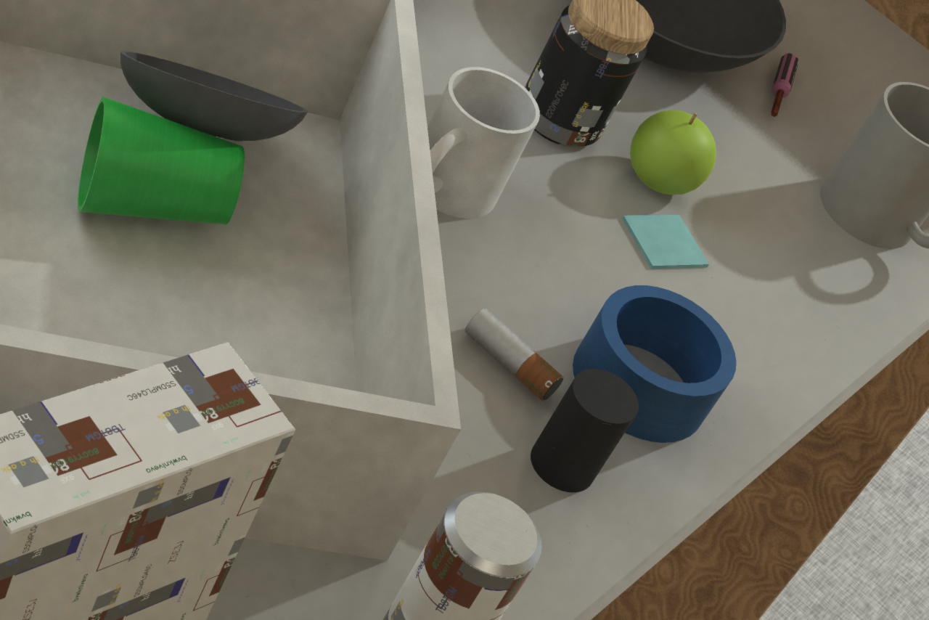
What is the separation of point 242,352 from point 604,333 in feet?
0.778

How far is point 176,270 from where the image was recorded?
1197 millimetres

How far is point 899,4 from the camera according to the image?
176.0 centimetres

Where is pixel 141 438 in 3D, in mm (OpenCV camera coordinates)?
(-138, 55, 812)

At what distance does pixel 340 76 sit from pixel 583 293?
0.749 ft

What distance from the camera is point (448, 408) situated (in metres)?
1.030

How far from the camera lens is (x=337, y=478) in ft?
3.421

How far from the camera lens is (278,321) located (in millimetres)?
1199

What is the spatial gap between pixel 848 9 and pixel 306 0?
0.662m

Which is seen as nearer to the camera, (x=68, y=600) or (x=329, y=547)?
(x=68, y=600)

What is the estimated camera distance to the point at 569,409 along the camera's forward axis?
45.60 inches

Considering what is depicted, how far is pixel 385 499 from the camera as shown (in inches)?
41.71

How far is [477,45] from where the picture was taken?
58.91 inches

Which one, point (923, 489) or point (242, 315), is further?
point (923, 489)

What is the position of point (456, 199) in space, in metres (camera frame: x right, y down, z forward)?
(-0.006, -0.077, 1.328)

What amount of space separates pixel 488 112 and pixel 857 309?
1.063ft

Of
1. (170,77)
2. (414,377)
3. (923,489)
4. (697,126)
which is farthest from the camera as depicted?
(923,489)

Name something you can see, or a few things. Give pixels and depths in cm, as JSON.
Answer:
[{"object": "cylinder", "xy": [583, 430], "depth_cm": 115.5}]
